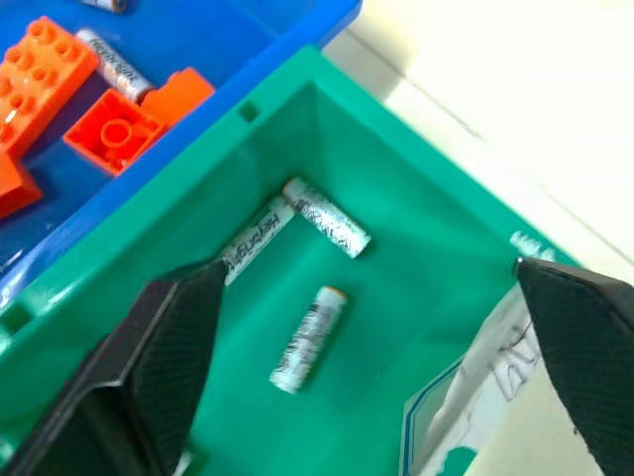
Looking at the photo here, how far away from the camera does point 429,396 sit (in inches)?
4.93

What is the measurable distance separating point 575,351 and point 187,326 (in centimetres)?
7.6

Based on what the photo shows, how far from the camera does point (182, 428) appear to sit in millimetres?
69

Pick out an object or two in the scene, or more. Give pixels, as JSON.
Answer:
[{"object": "deep green plastic bin", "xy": [427, 248]}]

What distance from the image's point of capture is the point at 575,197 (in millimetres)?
228

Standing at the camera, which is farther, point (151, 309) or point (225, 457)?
point (225, 457)

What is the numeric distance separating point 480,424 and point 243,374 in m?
0.102

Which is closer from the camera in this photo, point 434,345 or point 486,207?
point 486,207

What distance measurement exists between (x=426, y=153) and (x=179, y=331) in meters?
0.100

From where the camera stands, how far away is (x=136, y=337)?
0.061m

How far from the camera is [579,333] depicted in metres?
0.076

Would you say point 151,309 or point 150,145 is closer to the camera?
point 151,309

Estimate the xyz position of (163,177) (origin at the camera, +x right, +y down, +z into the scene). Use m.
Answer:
(-0.045, -0.019, 0.118)

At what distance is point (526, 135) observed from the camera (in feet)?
0.769

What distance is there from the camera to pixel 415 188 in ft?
0.461

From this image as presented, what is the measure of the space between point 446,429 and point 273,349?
0.088 metres

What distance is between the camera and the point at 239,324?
0.587ft

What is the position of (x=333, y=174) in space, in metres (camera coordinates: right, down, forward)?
(0.010, -0.029, 0.180)
